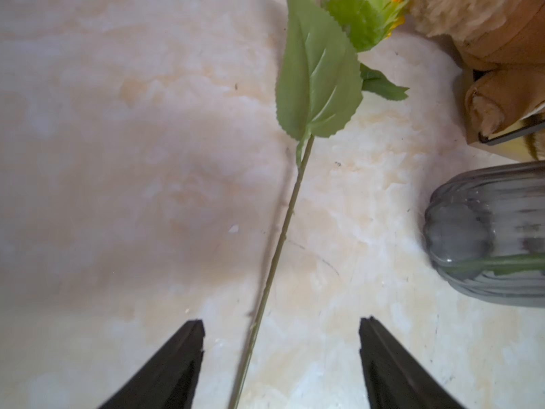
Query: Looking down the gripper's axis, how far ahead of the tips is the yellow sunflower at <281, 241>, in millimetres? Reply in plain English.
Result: Counting only the direction the gripper points, the yellow sunflower at <281, 241> is ahead of the jaw tips by 75 millimetres.
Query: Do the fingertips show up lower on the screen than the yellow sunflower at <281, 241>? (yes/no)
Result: Yes.
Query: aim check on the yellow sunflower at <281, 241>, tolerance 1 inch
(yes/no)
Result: yes
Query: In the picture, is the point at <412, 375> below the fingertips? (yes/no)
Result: Yes.
